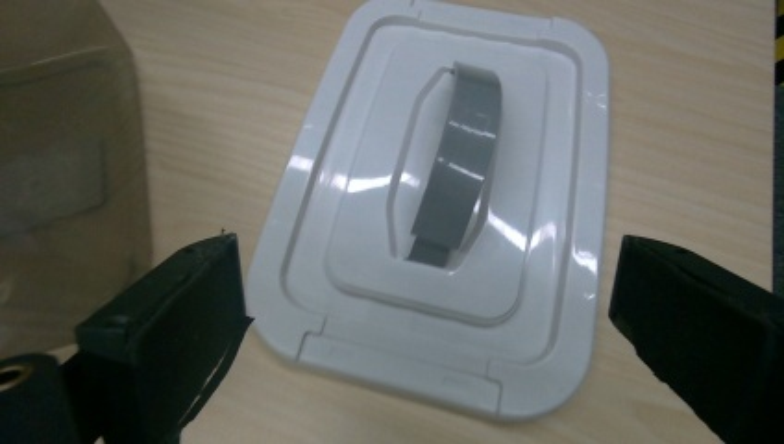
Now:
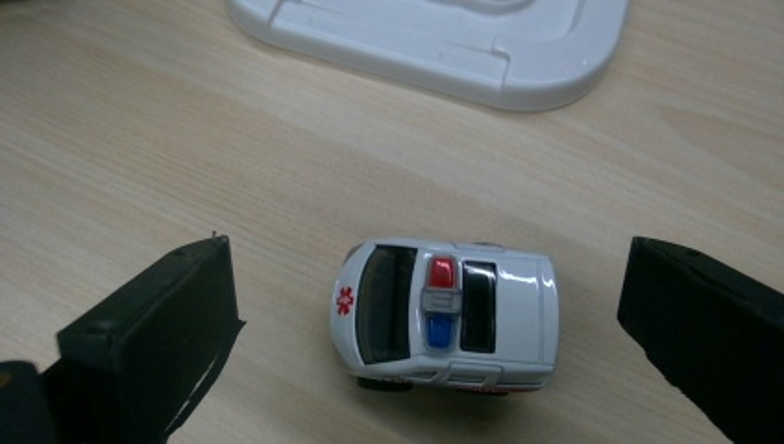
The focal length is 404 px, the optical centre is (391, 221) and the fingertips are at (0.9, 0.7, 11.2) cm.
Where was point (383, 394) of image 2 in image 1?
out of view
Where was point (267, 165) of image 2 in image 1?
out of view
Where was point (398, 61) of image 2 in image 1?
[408, 391]
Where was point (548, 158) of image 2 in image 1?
out of view
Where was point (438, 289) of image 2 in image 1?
out of view
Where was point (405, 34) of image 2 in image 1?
[412, 362]
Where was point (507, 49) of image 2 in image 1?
[499, 376]
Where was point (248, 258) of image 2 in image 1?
out of view
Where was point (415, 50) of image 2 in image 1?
[421, 380]
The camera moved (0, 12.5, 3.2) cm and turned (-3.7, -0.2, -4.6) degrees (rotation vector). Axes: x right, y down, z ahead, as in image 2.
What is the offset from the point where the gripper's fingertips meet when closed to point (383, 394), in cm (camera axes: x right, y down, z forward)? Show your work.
In image 1: out of view, so can't triangulate
Estimated depth: about 12.3 cm
Right of the camera = (x - centre x) * depth / focal length = (383 - 391) * 12.3 / 404 = -0.2 cm
Down from the camera = (y - centre y) * depth / focal length = (394 - 221) * 12.3 / 404 = 5.3 cm
From the fingertips = (right, down, depth) - fingertips = (-0.2, 5.3, 12.3) - (0.9, 0.7, 11.2) = (-1.1, 4.6, 1.1) cm
Between the fingers? no
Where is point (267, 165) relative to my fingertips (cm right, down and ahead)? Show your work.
In image 1: out of view, so can't triangulate
Estimated depth: about 14.9 cm
Right of the camera = (x - centre x) * depth / focal length = (267 - 391) * 14.9 / 404 = -4.6 cm
Down from the camera = (y - centre y) * depth / focal length = (165 - 221) * 14.9 / 404 = -2.1 cm
From the fingertips = (right, down, depth) - fingertips = (-4.6, -2.1, 14.9) - (0.9, 0.7, 11.2) = (-5.5, -2.8, 3.7) cm
Between the fingers? no
